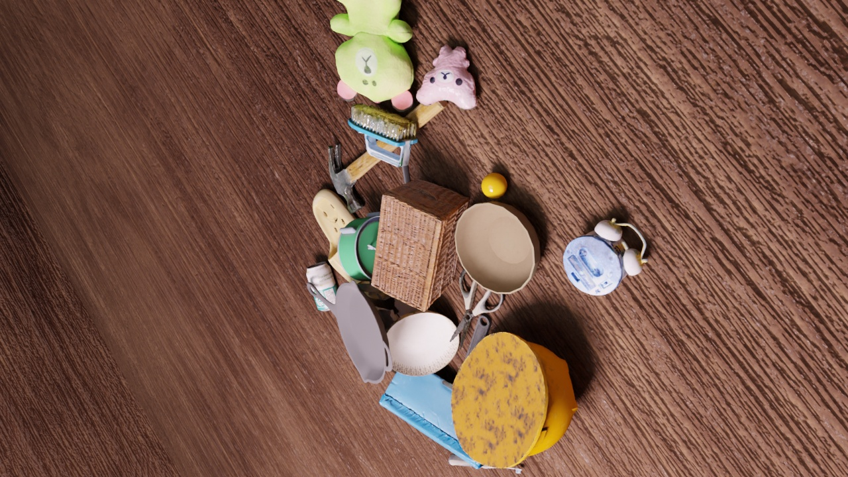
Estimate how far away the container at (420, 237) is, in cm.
103.9
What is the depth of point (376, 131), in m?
1.01
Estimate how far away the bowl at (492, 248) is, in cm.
97.3
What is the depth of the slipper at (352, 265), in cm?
123.5
